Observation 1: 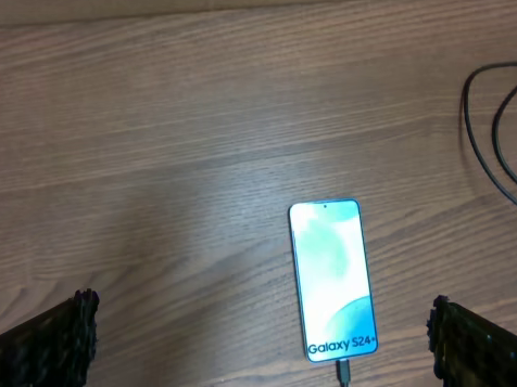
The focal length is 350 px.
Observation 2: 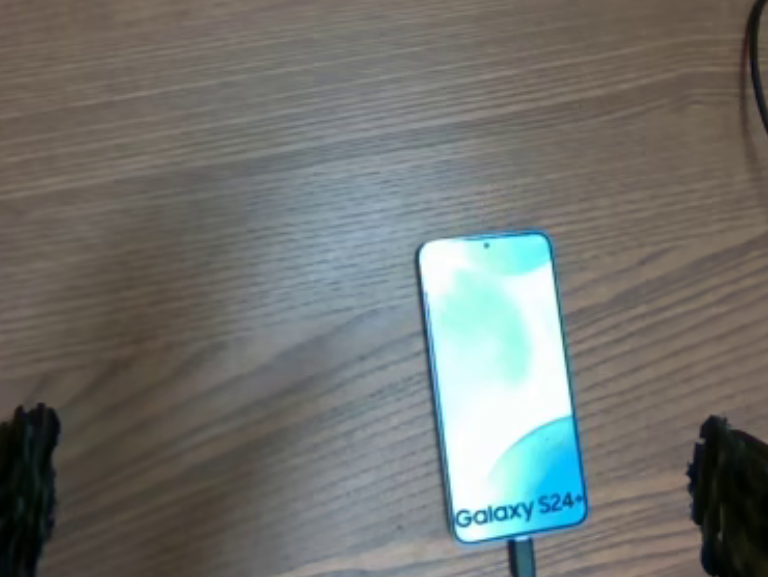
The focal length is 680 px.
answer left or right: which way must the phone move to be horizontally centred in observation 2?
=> left
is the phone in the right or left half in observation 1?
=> right
